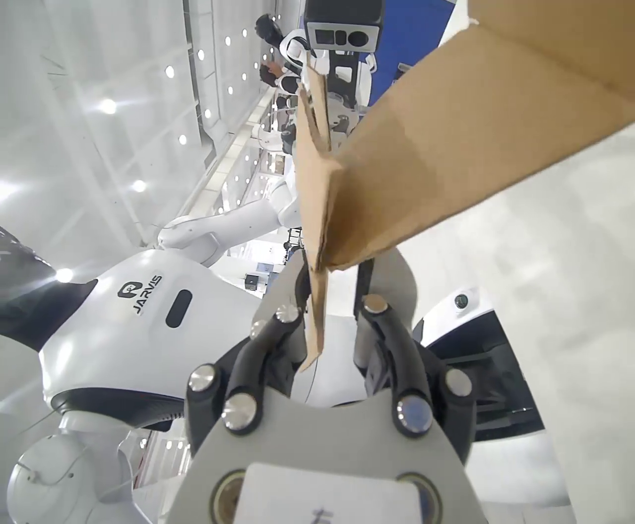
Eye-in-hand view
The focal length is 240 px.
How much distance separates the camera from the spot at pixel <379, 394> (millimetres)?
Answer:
64mm.
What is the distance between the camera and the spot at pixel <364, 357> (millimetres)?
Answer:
87mm.
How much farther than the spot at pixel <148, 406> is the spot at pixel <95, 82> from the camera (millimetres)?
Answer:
2494mm.
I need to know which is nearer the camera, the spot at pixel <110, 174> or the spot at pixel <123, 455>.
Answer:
The spot at pixel <123, 455>.
